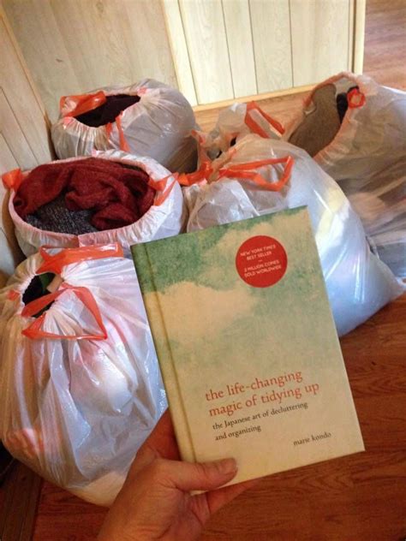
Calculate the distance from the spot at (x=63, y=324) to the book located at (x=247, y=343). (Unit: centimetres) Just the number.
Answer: 23.5
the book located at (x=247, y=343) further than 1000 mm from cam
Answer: no
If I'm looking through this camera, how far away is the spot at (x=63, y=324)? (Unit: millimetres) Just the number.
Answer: 638
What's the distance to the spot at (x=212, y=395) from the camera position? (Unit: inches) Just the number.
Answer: 18.8
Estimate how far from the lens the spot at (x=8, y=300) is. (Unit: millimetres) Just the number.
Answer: 664
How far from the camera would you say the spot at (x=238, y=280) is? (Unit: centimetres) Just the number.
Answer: 46.7
